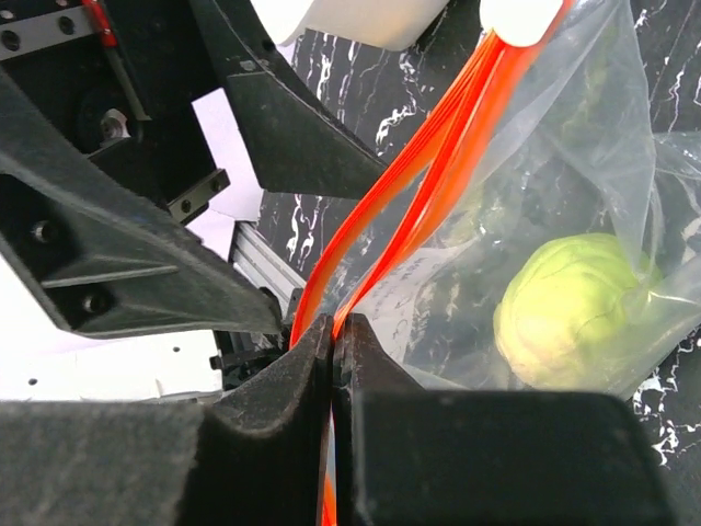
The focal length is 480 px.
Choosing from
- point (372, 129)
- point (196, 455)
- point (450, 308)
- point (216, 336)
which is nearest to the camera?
point (196, 455)

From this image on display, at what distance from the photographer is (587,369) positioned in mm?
277

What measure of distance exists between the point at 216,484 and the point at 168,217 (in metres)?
0.116

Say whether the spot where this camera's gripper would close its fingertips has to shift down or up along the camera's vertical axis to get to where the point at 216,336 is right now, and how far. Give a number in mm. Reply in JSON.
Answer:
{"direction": "down", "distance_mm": 55}

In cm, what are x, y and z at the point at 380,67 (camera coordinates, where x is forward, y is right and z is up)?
(51.8, 3.3, 21.3)

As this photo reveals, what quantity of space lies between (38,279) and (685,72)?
0.349 meters

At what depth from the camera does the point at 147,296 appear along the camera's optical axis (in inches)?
6.30

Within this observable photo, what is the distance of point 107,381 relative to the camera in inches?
17.15

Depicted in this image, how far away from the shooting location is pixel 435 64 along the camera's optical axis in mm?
451

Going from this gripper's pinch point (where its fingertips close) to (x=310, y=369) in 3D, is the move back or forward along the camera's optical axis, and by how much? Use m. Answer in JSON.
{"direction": "back", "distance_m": 0.051}

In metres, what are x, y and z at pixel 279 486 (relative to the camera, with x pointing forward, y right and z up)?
(0.056, -0.008, -0.027)

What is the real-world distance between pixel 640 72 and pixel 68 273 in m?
0.343

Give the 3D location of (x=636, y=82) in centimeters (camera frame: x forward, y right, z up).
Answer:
(30.4, 18.7, 11.8)

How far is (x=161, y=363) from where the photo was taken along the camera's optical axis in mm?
452

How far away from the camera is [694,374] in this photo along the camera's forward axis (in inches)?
10.65

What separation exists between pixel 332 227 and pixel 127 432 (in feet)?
1.808

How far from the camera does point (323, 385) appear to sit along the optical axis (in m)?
0.107

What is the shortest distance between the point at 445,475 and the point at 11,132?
144 millimetres

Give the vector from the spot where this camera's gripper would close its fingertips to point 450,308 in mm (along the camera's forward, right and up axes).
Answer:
(251, 89, -20)

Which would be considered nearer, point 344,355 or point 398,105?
point 344,355

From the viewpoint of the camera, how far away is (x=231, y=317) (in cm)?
14.8

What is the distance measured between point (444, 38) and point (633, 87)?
0.193m

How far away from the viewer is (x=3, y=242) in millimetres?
139

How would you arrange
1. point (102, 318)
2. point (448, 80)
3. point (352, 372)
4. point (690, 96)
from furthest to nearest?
point (448, 80)
point (690, 96)
point (102, 318)
point (352, 372)

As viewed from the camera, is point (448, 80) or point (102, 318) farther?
point (448, 80)

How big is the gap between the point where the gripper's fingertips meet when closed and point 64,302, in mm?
88

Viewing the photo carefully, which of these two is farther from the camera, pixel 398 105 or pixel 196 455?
pixel 398 105
